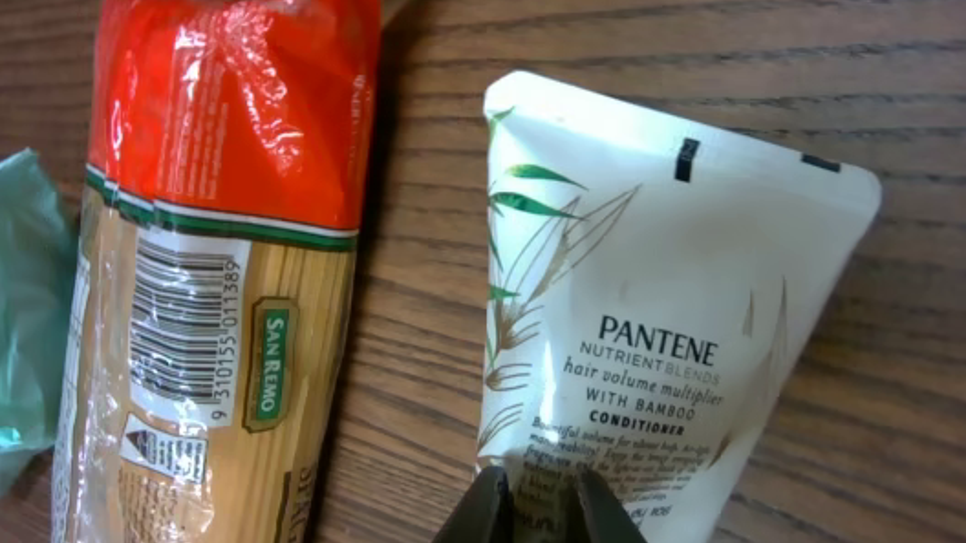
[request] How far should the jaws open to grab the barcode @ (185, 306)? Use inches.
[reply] 1.0 inches, roughly.
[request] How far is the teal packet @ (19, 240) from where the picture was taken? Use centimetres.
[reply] Around 15.9 centimetres.
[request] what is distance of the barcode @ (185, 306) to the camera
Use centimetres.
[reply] Around 13.1 centimetres.
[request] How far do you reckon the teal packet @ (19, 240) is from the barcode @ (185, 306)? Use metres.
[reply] Roughly 0.070 metres.
